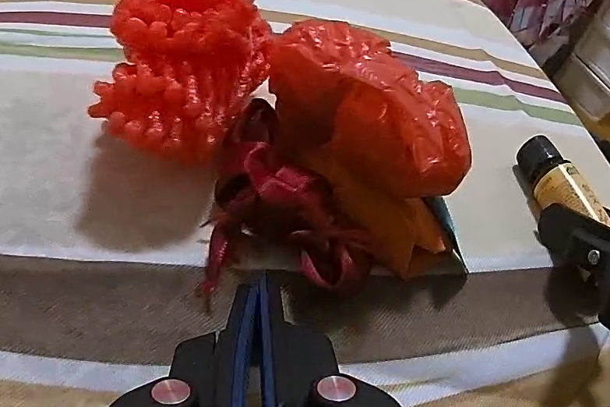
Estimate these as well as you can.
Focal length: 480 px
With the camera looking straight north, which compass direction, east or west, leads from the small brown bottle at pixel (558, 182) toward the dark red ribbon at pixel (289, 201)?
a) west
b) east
a)
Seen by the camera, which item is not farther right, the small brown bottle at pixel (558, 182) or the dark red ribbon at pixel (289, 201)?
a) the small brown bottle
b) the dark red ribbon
b)
